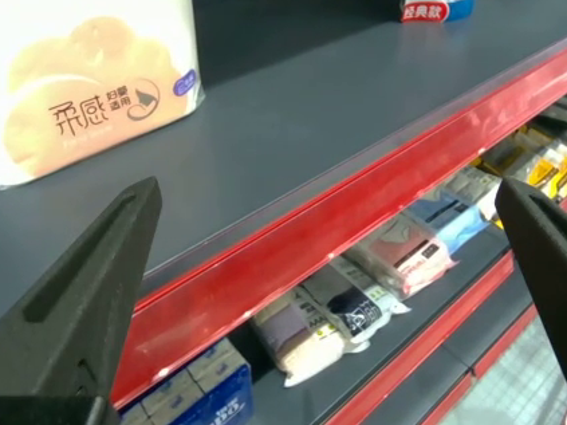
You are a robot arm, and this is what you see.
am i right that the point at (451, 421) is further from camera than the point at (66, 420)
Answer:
yep
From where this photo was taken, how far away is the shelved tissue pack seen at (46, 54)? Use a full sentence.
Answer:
The picture puts the shelved tissue pack seen at (46, 54) at a depth of 0.231 m.
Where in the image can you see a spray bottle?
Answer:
I don't see the spray bottle anywhere in the frame.
